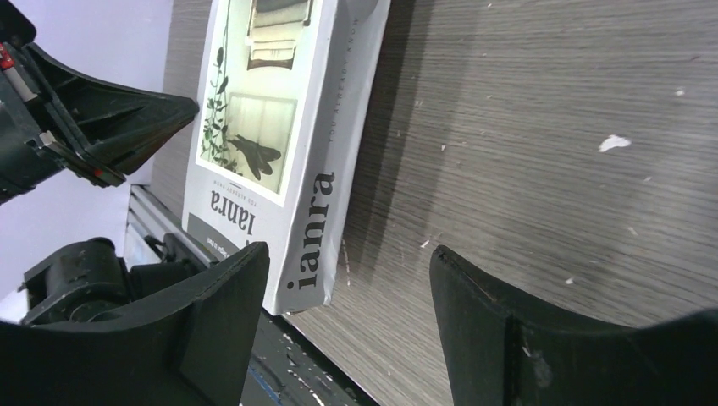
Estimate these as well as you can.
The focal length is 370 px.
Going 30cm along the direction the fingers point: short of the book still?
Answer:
nope
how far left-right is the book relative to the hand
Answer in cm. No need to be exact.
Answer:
left by 3cm
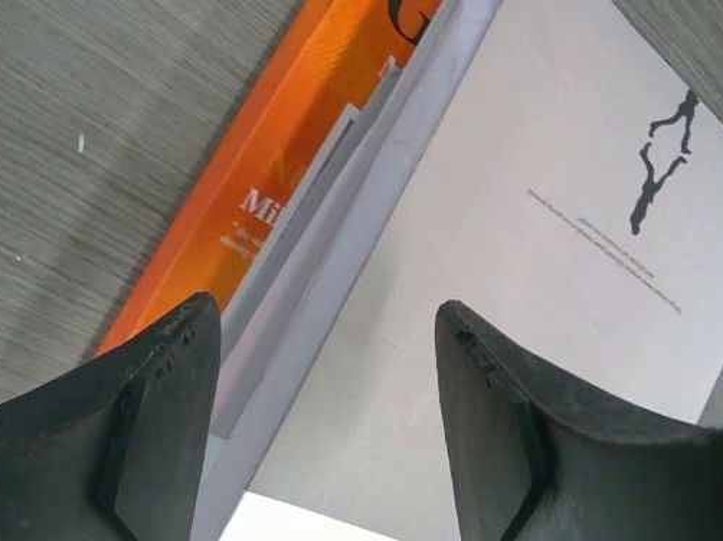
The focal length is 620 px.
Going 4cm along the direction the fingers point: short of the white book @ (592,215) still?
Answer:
yep
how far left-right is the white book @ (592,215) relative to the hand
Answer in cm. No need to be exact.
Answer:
right by 9cm
